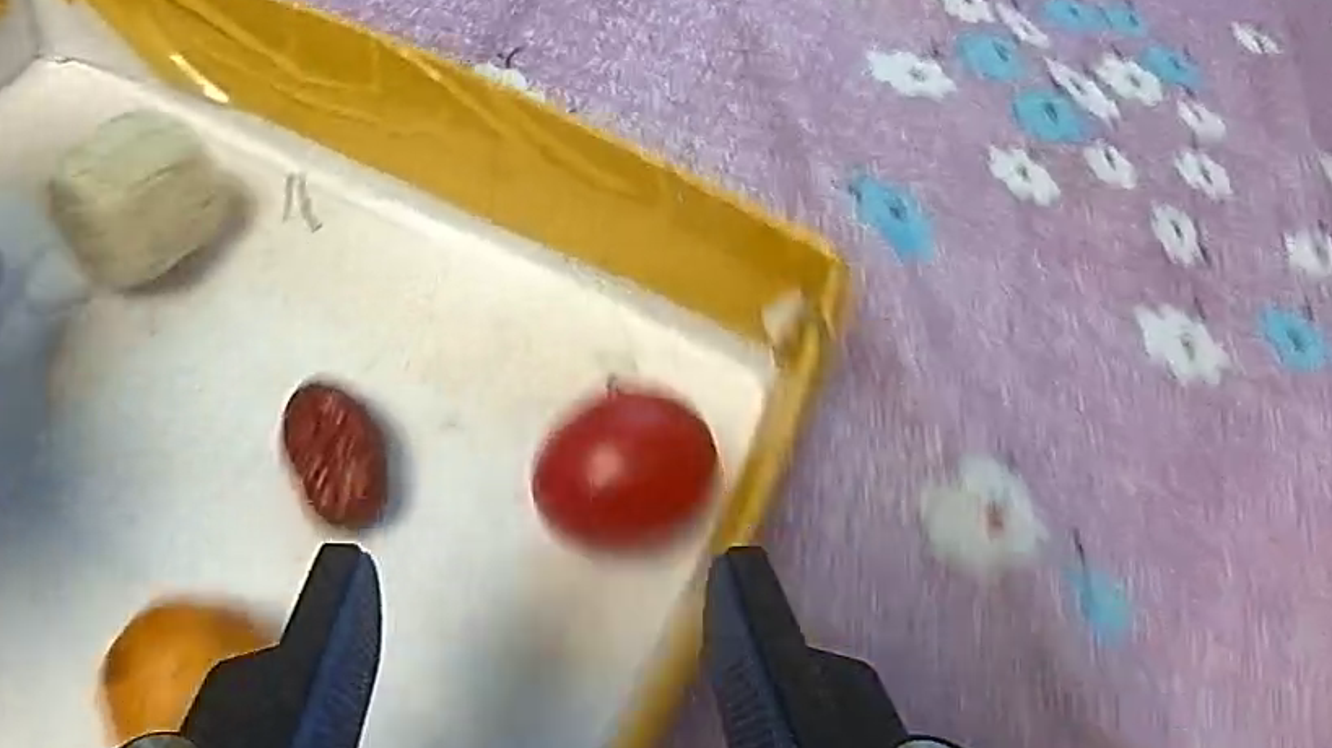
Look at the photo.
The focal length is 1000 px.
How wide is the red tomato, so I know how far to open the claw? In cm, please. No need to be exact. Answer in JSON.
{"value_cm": 3}
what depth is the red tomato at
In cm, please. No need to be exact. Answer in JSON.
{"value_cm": 17}
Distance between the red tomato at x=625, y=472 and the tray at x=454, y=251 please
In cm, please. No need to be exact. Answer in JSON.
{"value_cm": 7}
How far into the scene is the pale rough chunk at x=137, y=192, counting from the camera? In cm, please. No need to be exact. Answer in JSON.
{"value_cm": 19}
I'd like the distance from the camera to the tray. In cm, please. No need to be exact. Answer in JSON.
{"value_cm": 22}
